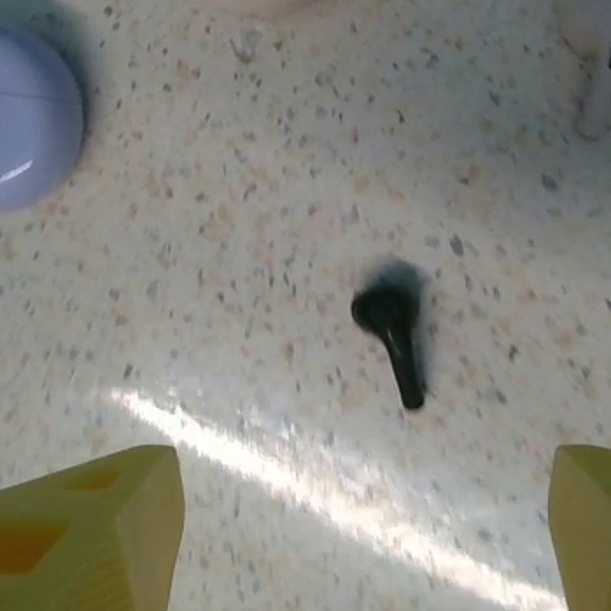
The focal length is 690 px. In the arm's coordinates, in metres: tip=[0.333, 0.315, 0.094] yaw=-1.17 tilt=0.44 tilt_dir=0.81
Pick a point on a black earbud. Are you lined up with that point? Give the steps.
Black earbud: pixel (393, 326)
Going straight down, the gripper lands at: (420, 352)
Gap right in the image ≈ -0.006 m
Gap up in the image ≈ 0.006 m
Image right, in the arm's axes = (cos(yaw), sin(yaw)) = (cos(-1.17), sin(-1.17)) = (0.390, -0.921)
Image up, in the arm's axes = (-sin(yaw), cos(yaw)) = (0.921, 0.390)
Move = gap right × image right + gap up × image up = -0.006 × (0.390, -0.921) + 0.006 × (0.921, 0.390) = (0.003, 0.008) m
Target = tip + move = (0.333, 0.315) + (0.003, 0.008) = (0.336, 0.323) m
Length of the move = √(0.003² + 0.008²) = 0.009 m
Lined up (within 0.02 m)? 0.009 < 0.02, so yes
